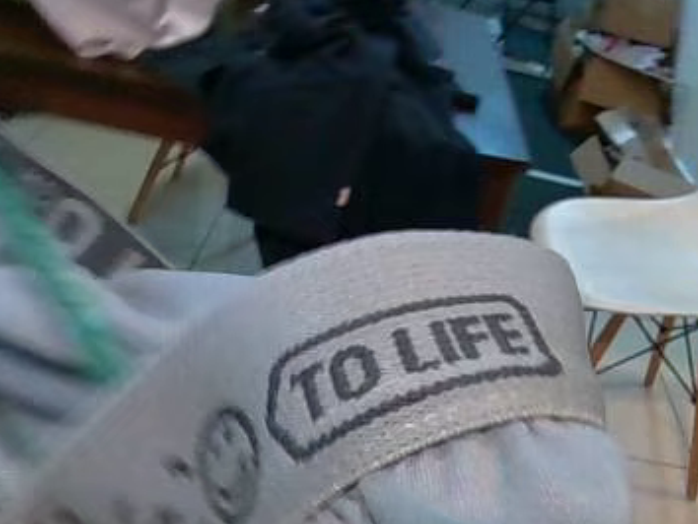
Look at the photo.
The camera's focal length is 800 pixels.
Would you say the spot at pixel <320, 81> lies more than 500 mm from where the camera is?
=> yes
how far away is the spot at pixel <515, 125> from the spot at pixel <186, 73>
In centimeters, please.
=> They're about 37.3 cm apart.
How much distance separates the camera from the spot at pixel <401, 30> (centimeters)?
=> About 90.9 cm from the camera.
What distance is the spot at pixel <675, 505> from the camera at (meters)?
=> That's 1.282 m.
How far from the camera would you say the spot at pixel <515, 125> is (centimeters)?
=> About 93.1 cm from the camera.
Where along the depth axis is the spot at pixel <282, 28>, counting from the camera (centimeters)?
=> The depth is 82.7 cm.
